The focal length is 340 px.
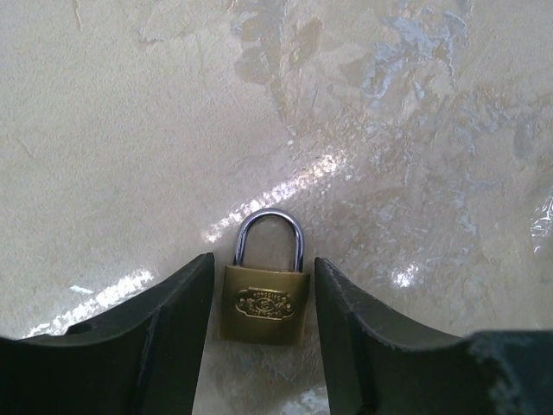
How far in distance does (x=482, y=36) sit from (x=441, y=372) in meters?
0.19

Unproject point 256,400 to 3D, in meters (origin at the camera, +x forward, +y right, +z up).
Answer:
(0.150, -0.012, -0.086)

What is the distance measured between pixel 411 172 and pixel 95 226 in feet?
0.49

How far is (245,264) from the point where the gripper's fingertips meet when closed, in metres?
0.01

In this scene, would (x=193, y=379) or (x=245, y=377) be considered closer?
(x=193, y=379)

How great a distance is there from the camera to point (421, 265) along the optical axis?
160mm

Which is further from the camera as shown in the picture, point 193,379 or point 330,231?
point 330,231

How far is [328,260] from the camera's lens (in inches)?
5.69

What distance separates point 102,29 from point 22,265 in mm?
114

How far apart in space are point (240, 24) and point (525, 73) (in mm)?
147

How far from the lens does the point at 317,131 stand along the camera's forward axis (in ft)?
0.53

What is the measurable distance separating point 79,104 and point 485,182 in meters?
0.20

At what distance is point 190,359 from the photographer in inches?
4.26

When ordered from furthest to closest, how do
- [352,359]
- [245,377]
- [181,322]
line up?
[245,377], [181,322], [352,359]

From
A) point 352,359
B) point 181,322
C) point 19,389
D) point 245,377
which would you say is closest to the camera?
point 19,389

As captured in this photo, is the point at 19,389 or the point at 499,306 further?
the point at 499,306

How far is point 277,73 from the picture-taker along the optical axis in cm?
16.2

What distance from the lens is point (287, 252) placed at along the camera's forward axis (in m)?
0.16

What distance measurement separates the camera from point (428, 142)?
16.5cm

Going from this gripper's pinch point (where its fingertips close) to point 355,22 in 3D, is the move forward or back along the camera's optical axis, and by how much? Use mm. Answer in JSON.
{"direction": "forward", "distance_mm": 19}

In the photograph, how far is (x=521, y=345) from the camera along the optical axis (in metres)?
0.03

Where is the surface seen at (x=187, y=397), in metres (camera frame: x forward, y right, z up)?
(0.106, -0.030, -0.059)

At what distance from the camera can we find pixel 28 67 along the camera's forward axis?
6.06 inches

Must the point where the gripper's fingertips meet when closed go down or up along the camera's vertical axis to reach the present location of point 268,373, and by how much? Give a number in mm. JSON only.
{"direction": "down", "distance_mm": 50}

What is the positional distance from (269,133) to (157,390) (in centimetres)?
11.5

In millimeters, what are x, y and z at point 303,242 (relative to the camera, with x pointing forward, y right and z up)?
(156, 10, -15)

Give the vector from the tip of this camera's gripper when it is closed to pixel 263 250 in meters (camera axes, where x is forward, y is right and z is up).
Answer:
(0.007, 0.000, 0.006)
